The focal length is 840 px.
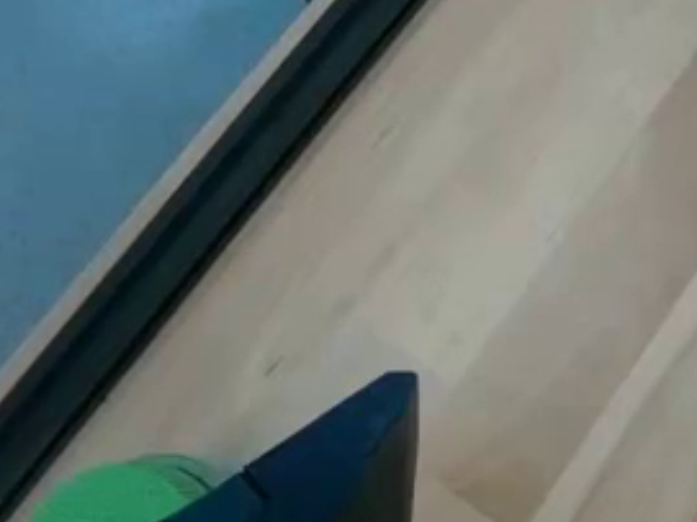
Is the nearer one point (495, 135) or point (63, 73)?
point (495, 135)

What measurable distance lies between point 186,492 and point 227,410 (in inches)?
3.87

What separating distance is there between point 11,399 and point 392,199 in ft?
0.500

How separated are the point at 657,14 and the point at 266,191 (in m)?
0.172

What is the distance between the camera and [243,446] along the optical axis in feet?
0.999

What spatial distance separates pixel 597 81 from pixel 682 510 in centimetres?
16.6

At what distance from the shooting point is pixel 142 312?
0.316m

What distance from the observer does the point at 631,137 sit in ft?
1.014

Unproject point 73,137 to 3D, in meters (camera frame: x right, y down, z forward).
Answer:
(-0.366, -0.168, 1.213)

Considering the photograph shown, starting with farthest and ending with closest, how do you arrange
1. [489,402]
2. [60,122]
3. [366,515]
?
1. [60,122]
2. [489,402]
3. [366,515]

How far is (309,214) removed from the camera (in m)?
0.327

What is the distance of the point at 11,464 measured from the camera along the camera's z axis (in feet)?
1.020

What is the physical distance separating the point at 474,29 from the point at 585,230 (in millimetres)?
97

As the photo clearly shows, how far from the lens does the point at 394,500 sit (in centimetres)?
9.1

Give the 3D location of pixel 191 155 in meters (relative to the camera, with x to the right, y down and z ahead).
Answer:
(-0.057, -0.039, 0.326)

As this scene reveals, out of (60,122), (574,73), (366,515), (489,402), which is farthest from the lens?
(60,122)

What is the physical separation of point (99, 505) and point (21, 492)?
0.119 metres

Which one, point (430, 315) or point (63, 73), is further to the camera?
point (63, 73)

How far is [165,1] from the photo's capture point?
4.078ft

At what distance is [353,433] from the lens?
8.6 centimetres

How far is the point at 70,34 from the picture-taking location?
49.52 inches

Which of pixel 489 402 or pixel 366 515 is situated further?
pixel 489 402

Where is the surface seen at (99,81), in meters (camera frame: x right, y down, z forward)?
(-0.337, -0.249, 1.228)
